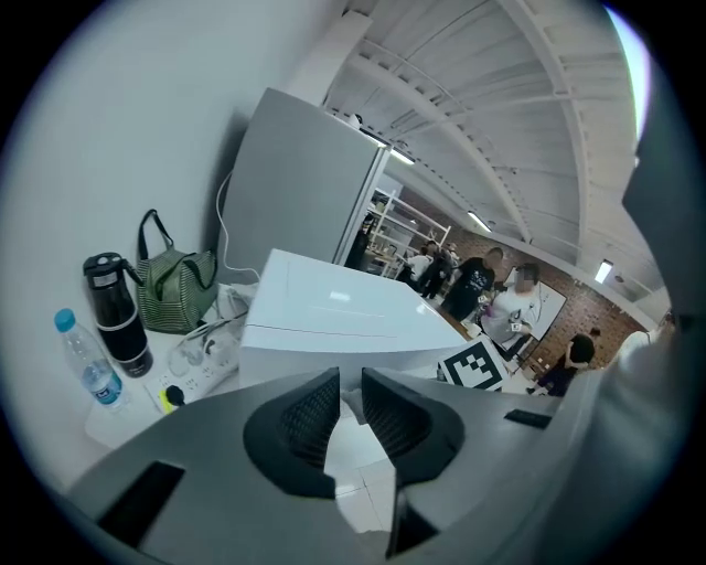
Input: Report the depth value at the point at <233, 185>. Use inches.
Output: 18.4 in
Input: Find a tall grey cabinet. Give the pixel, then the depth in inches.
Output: <297, 187>, 22.1 in
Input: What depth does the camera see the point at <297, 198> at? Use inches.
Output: 22.8 in
